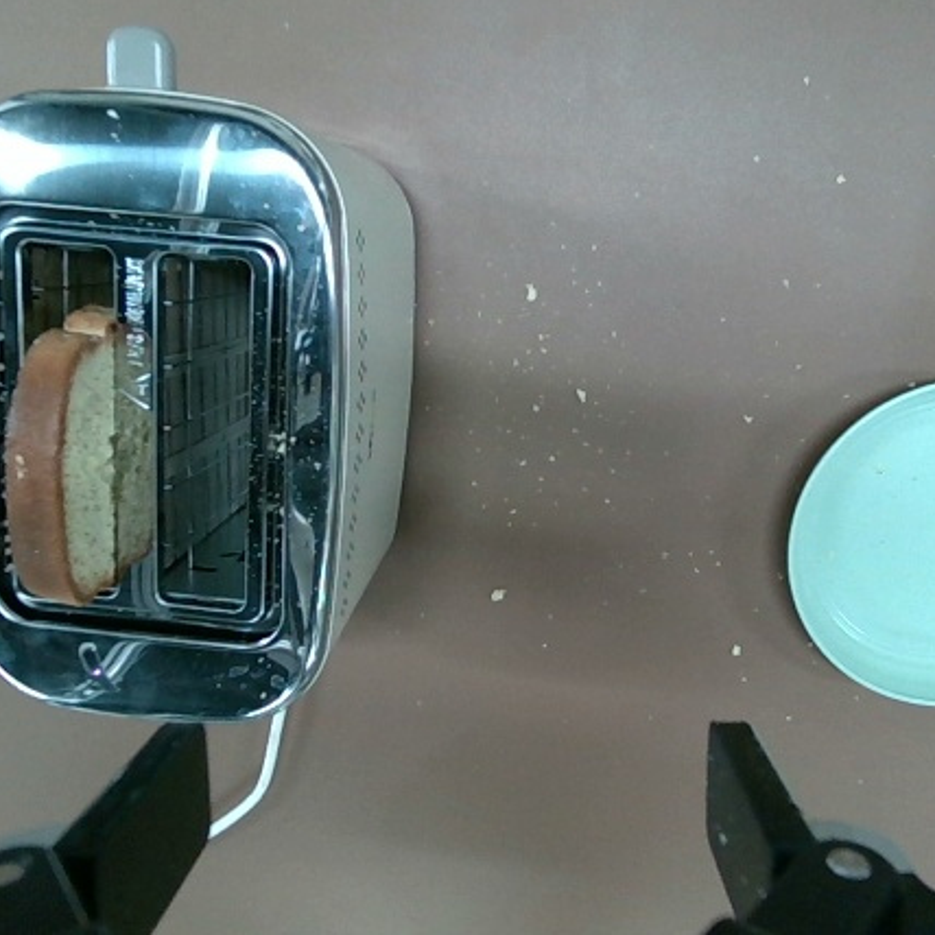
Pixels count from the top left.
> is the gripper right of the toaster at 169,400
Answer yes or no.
Yes.
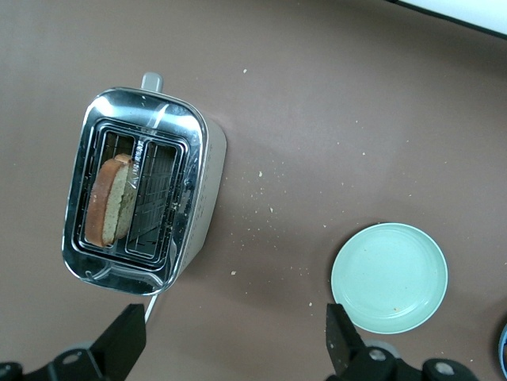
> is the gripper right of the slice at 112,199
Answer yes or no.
Yes.
